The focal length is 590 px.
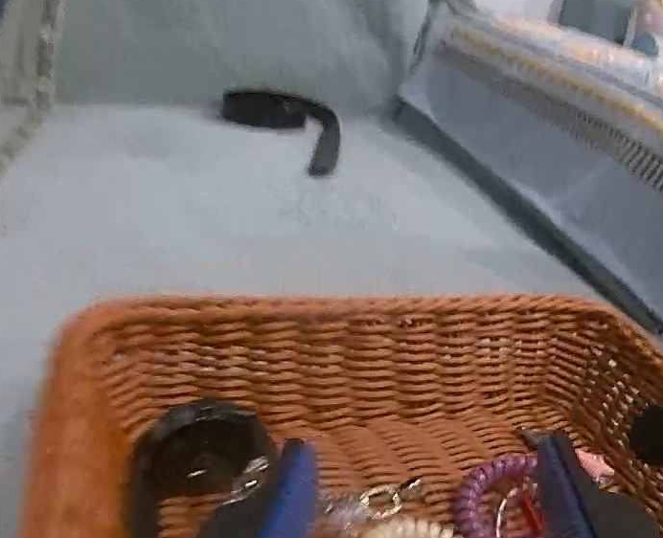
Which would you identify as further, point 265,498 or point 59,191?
point 59,191

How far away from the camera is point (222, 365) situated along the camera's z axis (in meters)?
0.27

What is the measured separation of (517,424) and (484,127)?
1.961ft

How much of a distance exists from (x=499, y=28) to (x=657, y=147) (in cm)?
45.9

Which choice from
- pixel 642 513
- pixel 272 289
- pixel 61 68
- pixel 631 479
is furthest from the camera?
pixel 61 68

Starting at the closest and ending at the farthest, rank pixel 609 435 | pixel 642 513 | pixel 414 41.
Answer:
pixel 642 513 < pixel 609 435 < pixel 414 41

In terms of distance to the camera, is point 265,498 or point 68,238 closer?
point 265,498

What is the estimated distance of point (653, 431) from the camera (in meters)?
0.15

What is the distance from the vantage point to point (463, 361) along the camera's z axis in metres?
0.29

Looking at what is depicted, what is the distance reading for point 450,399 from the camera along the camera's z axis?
0.965ft

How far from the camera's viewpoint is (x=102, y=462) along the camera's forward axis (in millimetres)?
200

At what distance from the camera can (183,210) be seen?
0.53 metres

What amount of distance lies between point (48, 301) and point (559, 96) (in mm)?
619

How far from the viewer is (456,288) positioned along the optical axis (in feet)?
1.52

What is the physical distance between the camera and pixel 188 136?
29.92 inches

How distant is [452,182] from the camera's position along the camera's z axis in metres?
0.77

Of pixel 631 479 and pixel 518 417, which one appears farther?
pixel 518 417

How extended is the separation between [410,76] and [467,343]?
0.83 meters

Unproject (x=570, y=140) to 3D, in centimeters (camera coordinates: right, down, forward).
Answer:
(27.7, -15.6, 64.3)

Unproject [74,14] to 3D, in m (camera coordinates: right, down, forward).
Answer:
(-0.441, -0.419, 0.850)

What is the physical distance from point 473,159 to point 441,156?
0.09 m

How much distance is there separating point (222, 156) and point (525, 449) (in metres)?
0.53

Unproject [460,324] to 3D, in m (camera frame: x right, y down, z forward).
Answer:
(0.065, 0.028, 0.293)
